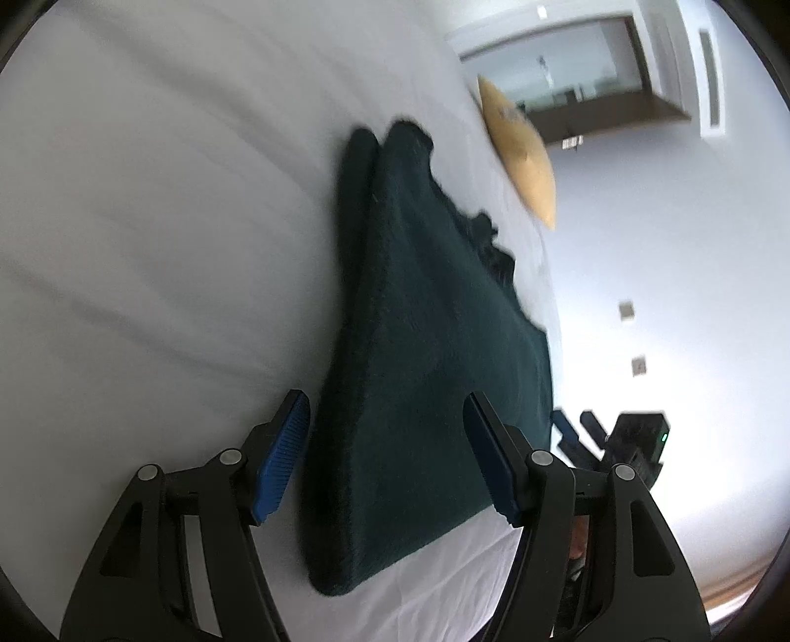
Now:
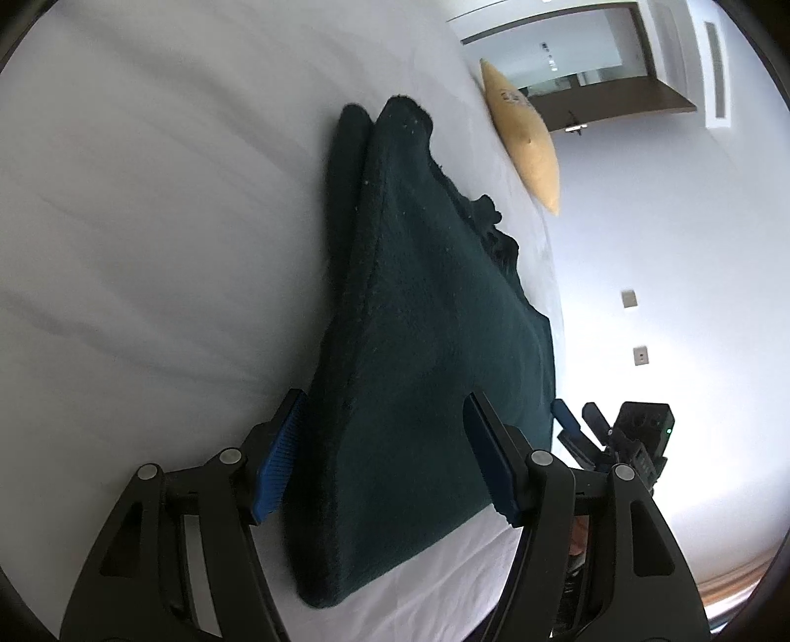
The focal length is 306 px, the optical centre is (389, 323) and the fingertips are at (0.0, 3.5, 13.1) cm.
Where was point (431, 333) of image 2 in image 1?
[430, 335]
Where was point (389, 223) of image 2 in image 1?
[396, 234]
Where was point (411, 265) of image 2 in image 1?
[414, 274]
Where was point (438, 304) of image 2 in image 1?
[440, 310]
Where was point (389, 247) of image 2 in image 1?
[396, 256]
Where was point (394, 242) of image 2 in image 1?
[400, 252]
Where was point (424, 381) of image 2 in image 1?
[424, 379]
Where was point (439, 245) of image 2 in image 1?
[440, 257]
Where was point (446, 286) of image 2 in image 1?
[444, 294]
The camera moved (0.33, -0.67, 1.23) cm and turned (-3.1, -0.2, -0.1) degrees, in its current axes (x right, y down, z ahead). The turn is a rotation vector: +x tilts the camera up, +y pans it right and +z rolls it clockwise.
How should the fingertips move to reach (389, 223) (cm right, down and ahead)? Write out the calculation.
In image 1: (396, 234)
Lens distortion: small
Corrected for the turn = (396, 234) rotated by (3.1, 0.2, 0.1) degrees = (397, 216)
Shift in x = 397 - 389 = 8 px, too small to triangulate
Depth by eye ≈ 14.8 cm
Right of the camera ≈ 0.0 cm
Down from the camera ≈ -5.0 cm
From the fingertips = (right, down, depth) - fingertips = (0.0, -5.0, 14.8) - (0.0, 3.5, 13.1) = (0.0, -8.5, 1.7) cm
Between the fingers? no
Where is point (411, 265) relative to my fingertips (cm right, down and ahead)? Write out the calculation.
In image 1: (414, 274)
Lens distortion: small
Corrected for the turn = (414, 274) rotated by (3.1, 0.2, 0.1) degrees = (415, 257)
Shift in y = 257 - 265 = -8 px, too small to triangulate
Depth by eye ≈ 15.7 cm
Right of the camera = (x - centre x) × depth / focal length = (411 - 389) × 15.7 / 306 = 1.1 cm
Down from the camera = (y - centre y) × depth / focal length = (265 - 323) × 15.7 / 306 = -3.0 cm
From the fingertips = (right, down, depth) - fingertips = (1.1, -3.0, 15.7) - (0.0, 3.5, 13.1) = (1.1, -6.5, 2.6) cm
Between the fingers? no
